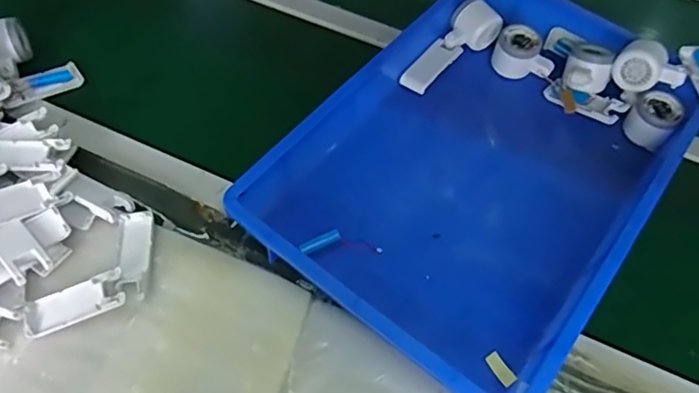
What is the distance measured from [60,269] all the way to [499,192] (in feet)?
1.677

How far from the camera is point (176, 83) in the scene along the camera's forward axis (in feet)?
3.836

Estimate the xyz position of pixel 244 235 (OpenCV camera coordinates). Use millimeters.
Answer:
(-122, 45, 653)

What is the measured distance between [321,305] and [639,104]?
48.5 centimetres

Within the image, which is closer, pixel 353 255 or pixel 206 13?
pixel 353 255

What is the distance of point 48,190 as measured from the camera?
2.025ft

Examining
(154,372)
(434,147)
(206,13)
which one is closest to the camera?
(154,372)

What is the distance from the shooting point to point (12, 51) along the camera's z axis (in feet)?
2.420

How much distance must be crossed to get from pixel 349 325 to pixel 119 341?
23.5cm

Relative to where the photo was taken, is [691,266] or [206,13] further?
[206,13]

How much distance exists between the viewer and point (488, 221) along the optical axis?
67.0 centimetres

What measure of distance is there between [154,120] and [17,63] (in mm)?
436

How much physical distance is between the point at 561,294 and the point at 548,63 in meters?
0.326

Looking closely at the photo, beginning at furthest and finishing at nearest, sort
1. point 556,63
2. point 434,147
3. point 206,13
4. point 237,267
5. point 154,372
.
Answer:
point 206,13 → point 556,63 → point 434,147 → point 237,267 → point 154,372

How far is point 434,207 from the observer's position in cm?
66.9

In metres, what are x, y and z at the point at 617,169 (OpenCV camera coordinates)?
(0.346, -0.034, 0.725)

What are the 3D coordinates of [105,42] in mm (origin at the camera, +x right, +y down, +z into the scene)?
(-470, -296, 1084)

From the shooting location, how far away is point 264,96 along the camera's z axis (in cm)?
120.3

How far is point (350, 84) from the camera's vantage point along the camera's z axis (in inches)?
26.78

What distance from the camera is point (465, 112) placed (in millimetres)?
755

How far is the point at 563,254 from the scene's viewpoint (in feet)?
2.146

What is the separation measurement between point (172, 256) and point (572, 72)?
552 mm

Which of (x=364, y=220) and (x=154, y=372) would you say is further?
(x=364, y=220)
